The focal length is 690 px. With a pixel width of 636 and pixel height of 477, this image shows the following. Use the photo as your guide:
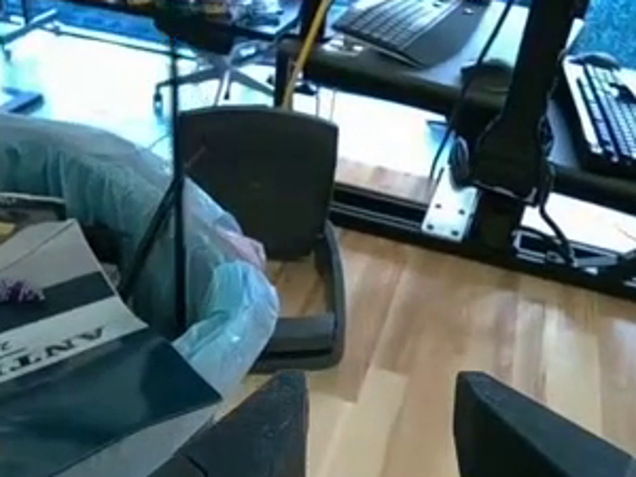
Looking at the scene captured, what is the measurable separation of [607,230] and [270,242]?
0.436m

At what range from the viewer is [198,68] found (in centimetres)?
358.9

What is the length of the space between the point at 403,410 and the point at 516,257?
277 mm

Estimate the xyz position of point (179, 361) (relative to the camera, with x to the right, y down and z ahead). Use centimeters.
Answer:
(-4.8, 4.2, 23.3)

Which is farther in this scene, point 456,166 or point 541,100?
point 456,166

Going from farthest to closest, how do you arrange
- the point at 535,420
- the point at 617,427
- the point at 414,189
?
the point at 414,189
the point at 617,427
the point at 535,420

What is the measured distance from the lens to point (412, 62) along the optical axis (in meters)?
1.224

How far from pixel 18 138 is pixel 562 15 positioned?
490 mm

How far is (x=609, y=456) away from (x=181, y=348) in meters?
0.183

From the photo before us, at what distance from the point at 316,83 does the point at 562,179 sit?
49.6cm

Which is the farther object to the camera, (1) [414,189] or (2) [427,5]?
(2) [427,5]

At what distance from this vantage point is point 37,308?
0.924ft

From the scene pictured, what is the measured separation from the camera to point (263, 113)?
2.259 ft

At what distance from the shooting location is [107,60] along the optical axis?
3.677 metres

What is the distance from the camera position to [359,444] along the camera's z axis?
57.4 cm

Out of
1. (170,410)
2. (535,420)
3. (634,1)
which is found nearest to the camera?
(535,420)

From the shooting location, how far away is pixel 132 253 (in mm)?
324

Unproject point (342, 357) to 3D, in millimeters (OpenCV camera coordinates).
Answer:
(23, 116, 660)

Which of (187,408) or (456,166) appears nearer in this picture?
(187,408)

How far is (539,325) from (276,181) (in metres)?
0.320

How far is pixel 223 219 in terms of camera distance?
30.5cm

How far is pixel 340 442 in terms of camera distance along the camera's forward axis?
1.884ft

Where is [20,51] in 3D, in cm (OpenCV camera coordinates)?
(-157.2, -97.9, 366.2)
